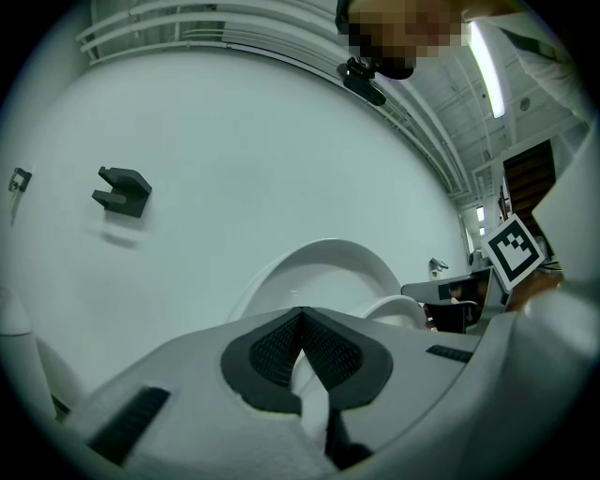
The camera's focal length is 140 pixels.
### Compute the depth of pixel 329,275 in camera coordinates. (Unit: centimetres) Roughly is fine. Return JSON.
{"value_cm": 21}

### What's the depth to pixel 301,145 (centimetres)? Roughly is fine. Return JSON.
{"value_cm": 54}

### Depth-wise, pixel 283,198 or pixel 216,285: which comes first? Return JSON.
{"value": "pixel 216,285"}

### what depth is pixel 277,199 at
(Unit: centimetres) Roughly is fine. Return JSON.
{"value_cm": 42}

